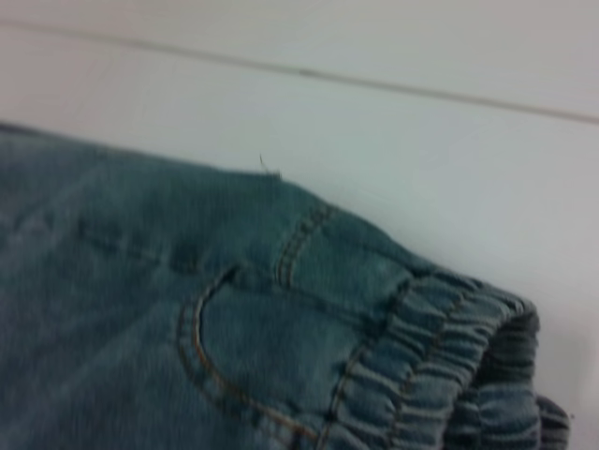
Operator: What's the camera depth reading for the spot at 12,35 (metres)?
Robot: That's 0.481 m.
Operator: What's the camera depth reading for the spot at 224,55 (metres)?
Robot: That's 0.397 m.
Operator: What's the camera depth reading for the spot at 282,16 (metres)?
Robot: That's 0.404 m.
